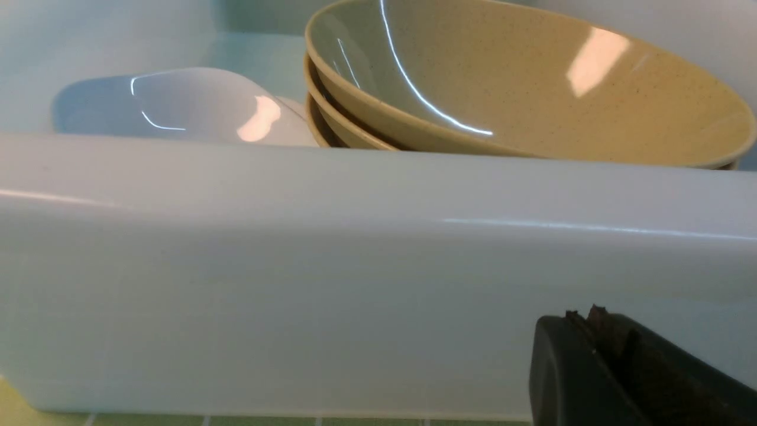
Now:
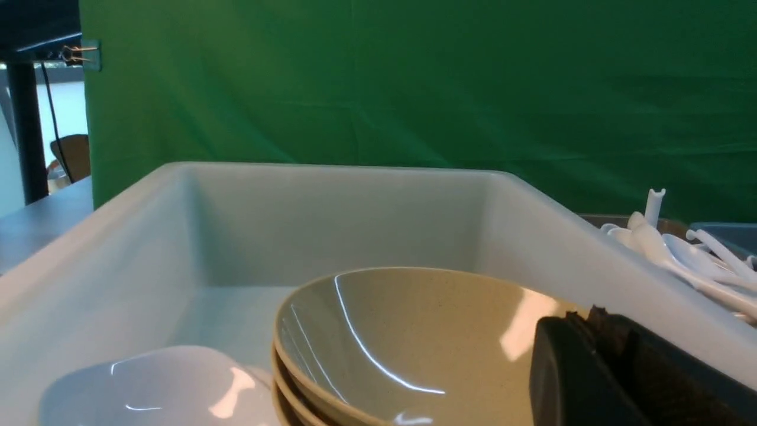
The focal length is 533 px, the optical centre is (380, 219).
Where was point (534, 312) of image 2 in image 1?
[602, 55]
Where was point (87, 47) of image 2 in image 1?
out of view
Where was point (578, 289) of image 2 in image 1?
[657, 31]
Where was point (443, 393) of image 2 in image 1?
[492, 133]
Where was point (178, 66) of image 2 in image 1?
out of view
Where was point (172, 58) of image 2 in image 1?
out of view
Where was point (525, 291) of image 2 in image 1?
[595, 30]
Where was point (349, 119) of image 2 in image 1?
out of view
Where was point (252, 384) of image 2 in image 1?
[281, 110]
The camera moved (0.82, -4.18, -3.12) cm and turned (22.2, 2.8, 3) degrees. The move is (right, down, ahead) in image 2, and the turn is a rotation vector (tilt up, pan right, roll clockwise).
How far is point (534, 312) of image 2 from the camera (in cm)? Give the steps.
Match in image 1: (602, 55)
Lens distortion: small
With the camera's turn undone = (602, 55) rotated by (-22.2, -2.8, -3) degrees = (560, 258)
Parallax in y = 258 - 312 = -54 px
Pixels from centre = 258 - 219 = 39 px
Depth = (focal length × move down - pixels from centre × move ahead) / parallax = (533 × (-4.18) - 39 × (-3.12)) / (-54) = (-2227.94 - (-121.68)) / (-54) = -2106.26 / (-54) = 39.0 cm
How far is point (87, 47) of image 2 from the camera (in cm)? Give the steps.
Match in image 1: out of view, so can't triangulate
Depth by eye ≈ 62.9 cm
